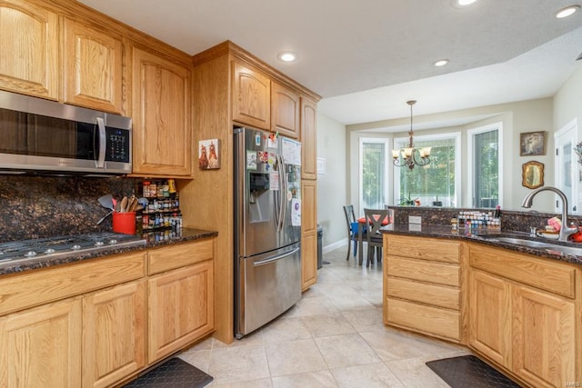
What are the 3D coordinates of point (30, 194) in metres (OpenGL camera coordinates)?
(-1.66, -0.01, -1.74)

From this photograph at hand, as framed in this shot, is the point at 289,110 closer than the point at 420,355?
No

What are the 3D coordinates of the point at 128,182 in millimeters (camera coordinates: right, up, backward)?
(-1329, 97, -2236)

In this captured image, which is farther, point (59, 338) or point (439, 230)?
point (439, 230)

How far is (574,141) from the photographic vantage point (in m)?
3.31

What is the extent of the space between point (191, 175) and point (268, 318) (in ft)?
4.65

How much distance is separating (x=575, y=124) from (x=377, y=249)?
2.88 m

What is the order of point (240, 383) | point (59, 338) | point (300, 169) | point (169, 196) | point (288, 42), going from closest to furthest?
point (59, 338) → point (240, 383) → point (288, 42) → point (169, 196) → point (300, 169)

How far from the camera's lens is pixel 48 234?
5.90ft

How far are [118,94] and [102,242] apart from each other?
39.3 inches

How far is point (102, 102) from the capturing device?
1.80 m

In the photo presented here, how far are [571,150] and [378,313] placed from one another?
3.31 meters

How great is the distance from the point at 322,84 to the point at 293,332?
97.1 inches

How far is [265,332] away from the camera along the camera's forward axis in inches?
93.1

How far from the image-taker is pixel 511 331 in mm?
1723

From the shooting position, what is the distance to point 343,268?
4.20 metres

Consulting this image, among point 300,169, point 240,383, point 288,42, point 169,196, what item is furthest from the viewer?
point 300,169

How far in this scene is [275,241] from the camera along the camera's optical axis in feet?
8.05

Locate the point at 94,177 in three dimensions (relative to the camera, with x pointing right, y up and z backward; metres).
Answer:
(-1.44, 0.12, -2.00)

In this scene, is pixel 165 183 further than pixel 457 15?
Yes

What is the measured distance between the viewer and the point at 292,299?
8.92ft

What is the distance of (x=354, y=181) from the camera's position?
233 inches

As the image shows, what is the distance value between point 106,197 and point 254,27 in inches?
65.3
